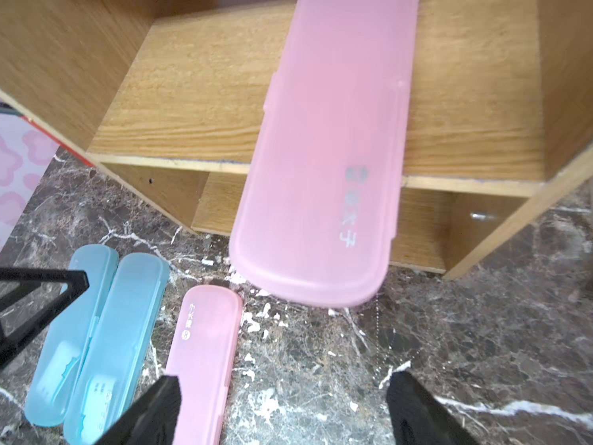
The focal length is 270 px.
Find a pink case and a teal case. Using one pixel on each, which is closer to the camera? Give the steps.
Pink case: pixel (317, 215), depth: about 12.2 cm
Teal case: pixel (105, 388), depth: about 31.5 cm
Depths: 12.2 < 31.5
Closer: pink case
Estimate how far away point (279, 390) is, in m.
0.280
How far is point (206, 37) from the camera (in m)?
0.228
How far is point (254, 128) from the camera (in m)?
0.179
